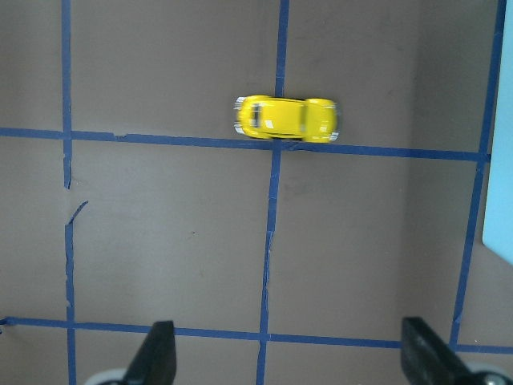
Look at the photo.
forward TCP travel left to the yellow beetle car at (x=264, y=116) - 10.0 inches.
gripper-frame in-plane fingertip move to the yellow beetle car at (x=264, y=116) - Left by 0.2 inches, up by 4.6 inches.
